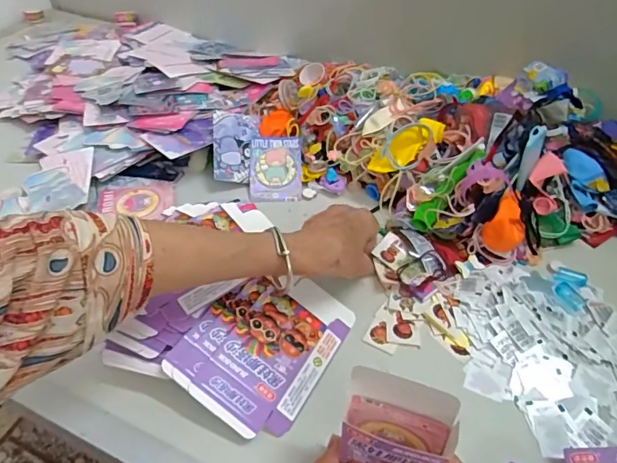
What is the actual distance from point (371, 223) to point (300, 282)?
3.43 inches

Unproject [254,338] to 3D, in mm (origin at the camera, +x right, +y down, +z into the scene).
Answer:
(-46, 91, 396)

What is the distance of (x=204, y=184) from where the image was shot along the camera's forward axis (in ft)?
1.899

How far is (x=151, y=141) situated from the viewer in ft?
1.886

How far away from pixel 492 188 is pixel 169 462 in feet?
1.229

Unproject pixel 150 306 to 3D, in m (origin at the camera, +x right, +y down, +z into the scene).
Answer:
(-0.130, 0.062, 0.387)

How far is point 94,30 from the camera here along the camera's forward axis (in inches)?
32.90

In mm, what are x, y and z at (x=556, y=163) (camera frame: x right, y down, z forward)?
(262, -72, 494)

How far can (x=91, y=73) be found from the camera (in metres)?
0.729

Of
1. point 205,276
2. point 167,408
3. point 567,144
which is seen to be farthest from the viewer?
point 567,144

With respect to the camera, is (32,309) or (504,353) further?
(504,353)

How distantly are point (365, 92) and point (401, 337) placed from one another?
1.021 ft

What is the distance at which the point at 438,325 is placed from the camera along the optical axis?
43.6 cm

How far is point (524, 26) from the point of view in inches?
26.06

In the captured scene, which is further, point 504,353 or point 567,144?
point 567,144

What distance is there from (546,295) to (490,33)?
0.409m

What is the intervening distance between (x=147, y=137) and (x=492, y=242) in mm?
422

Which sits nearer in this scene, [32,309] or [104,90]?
[32,309]

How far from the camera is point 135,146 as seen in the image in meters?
0.576

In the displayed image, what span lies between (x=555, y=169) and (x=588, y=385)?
0.720ft

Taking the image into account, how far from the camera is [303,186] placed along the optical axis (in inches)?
22.54

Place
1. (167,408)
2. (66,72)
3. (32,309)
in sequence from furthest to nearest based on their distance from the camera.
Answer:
(66,72) > (167,408) > (32,309)

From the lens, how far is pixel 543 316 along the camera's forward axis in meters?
0.432
